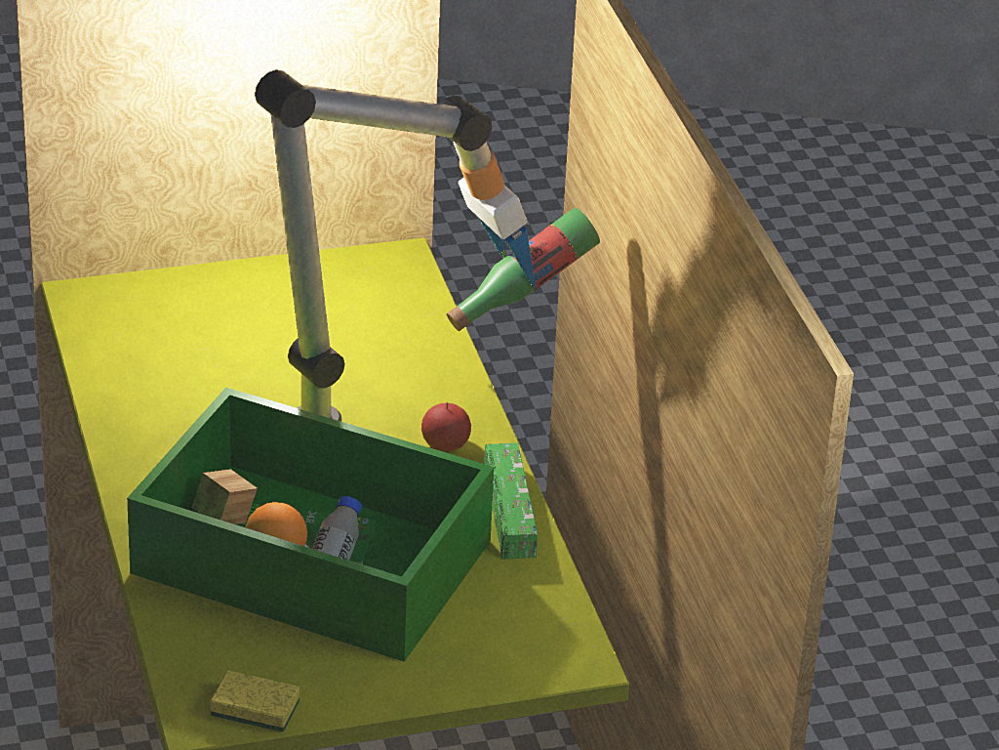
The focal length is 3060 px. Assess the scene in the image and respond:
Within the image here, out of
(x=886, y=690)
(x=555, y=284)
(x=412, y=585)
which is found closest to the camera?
(x=412, y=585)

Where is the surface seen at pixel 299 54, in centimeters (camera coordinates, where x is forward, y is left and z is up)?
(424.8, 27.9, 44.5)

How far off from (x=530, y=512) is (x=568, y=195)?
0.753m

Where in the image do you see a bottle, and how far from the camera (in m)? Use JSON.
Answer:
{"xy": [544, 262], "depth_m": 4.152}

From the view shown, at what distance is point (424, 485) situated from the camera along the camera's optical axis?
12.774 ft

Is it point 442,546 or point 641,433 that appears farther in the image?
point 641,433

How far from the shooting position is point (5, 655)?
16.340ft

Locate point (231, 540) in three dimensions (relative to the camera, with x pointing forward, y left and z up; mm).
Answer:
(3730, 327, -202)

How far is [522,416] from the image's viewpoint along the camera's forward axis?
5569 mm

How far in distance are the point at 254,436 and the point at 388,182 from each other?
23.25 inches

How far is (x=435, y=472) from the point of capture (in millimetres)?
3873

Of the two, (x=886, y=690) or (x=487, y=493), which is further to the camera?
(x=886, y=690)

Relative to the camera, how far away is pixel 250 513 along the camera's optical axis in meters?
3.921

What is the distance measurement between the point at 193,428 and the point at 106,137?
556 mm

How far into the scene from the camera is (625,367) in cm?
433.2

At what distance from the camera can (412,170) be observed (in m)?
4.411

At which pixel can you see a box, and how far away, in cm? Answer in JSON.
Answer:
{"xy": [511, 502], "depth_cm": 392.0}

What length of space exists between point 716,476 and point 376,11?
2.699 feet

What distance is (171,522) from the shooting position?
12.325ft
